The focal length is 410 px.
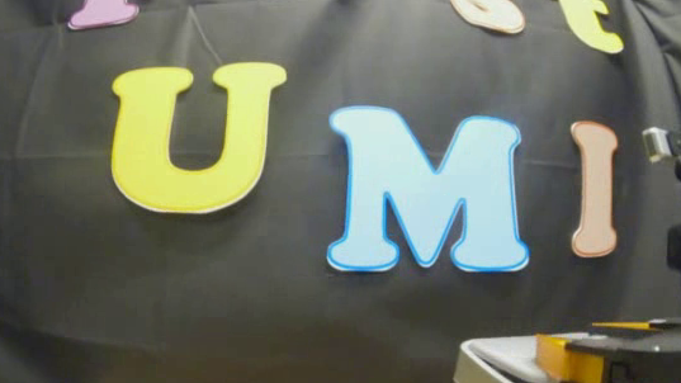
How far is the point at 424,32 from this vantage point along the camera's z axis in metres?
0.939

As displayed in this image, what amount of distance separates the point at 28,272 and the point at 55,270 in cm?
7.1

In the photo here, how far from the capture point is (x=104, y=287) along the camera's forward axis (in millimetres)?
677

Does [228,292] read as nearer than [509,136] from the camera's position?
Yes

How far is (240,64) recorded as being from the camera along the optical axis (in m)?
0.835

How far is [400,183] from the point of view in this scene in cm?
80.9

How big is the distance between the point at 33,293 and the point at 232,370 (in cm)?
46.6

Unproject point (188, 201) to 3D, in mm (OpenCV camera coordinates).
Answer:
(-290, 17, 738)

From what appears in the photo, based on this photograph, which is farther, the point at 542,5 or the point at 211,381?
the point at 542,5

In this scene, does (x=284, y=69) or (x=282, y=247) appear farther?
(x=284, y=69)

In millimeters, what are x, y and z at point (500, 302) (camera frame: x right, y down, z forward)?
(348, 253, 786)

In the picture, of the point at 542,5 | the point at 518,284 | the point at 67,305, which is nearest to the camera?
the point at 67,305

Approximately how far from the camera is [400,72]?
0.896 m

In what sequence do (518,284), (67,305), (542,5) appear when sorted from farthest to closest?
(542,5) > (518,284) > (67,305)

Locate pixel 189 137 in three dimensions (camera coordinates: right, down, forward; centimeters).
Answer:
(-30.1, -13.0, 77.7)

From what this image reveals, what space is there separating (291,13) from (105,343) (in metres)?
0.954

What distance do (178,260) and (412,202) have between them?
477 millimetres

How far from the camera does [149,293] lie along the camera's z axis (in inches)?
27.31

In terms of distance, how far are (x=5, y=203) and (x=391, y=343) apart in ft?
2.905

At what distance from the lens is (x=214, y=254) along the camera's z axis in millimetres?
732

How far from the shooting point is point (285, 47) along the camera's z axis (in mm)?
879

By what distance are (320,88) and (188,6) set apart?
43.2cm

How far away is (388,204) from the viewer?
79.6 cm
